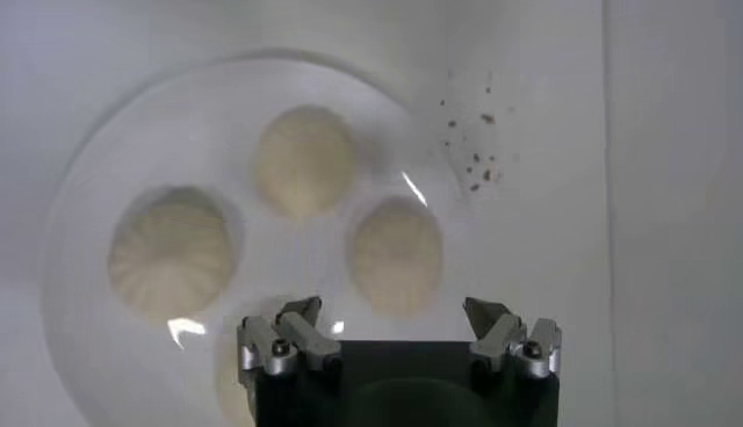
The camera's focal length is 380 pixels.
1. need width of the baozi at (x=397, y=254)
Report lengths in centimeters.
roughly 8.4 cm
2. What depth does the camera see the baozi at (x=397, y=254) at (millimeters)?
roughly 335 mm
